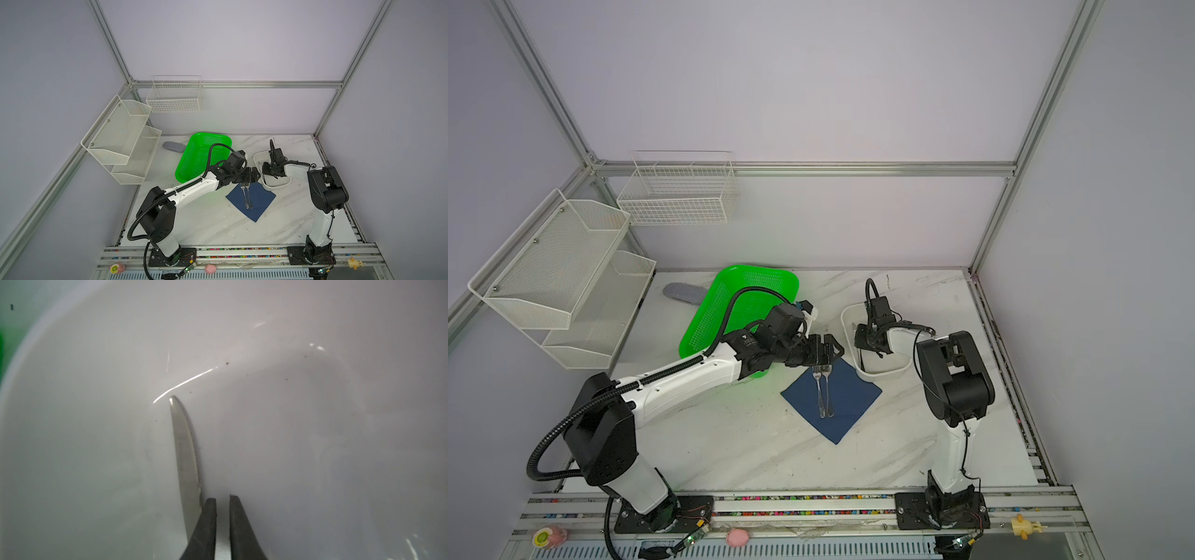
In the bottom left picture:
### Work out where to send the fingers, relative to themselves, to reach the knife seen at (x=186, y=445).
Your fingertips get to the knife seen at (x=186, y=445) if you move the hand 2.2 centimeters left, 2.5 centimeters up and 2.3 centimeters forward.

